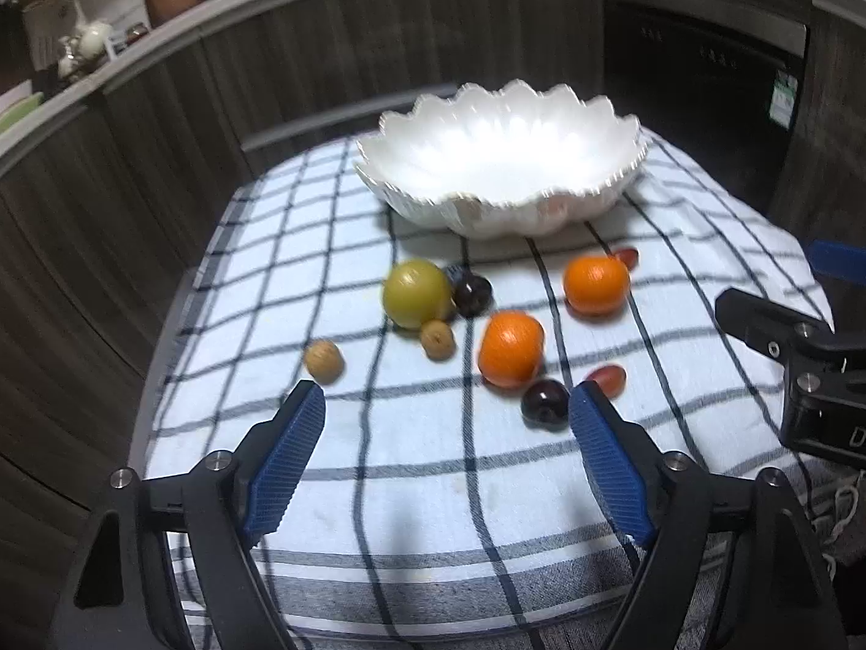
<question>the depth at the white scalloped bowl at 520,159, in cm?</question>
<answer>about 40.5 centimeters</answer>
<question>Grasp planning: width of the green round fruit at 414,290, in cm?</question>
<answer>about 4.5 centimeters</answer>
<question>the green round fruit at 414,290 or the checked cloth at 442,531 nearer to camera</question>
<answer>the checked cloth</answer>
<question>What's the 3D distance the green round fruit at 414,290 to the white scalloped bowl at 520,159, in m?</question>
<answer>about 0.244 meters</answer>
